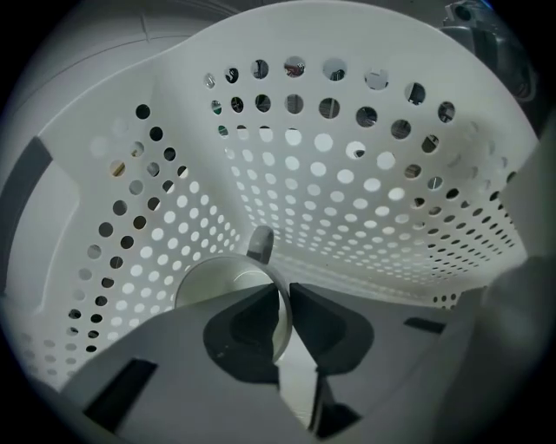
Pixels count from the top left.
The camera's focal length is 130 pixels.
Operator: what depth is the spot at pixel [228, 300] at
(in cm) A rough figure will do.
Robot: 8 cm
Operator: Given 4 cm, is the spot at pixel [256, 322] nearer the camera than that?
Robot: no
Operator: Tell me the distance from the camera to the spot at pixel [254, 305]. (in cm) A rough figure will do.
Robot: 8 cm
Operator: If I'm looking through this camera, how far away is the spot at pixel [259, 303] in cm? A rough figure will do.
Robot: 8 cm
